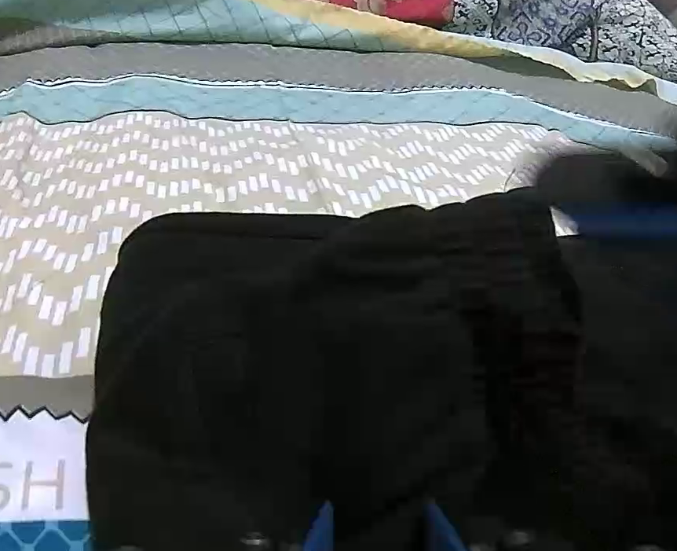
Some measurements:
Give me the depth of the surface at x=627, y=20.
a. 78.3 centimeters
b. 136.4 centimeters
a
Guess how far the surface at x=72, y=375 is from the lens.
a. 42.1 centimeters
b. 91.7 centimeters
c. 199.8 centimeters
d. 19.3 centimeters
d
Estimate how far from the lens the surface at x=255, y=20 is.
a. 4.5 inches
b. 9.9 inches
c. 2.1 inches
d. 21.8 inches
d
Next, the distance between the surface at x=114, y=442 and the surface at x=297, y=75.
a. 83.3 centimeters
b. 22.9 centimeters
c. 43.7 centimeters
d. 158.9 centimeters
c
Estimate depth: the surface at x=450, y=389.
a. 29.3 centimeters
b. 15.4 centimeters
b
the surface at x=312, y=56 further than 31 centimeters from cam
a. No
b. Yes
b
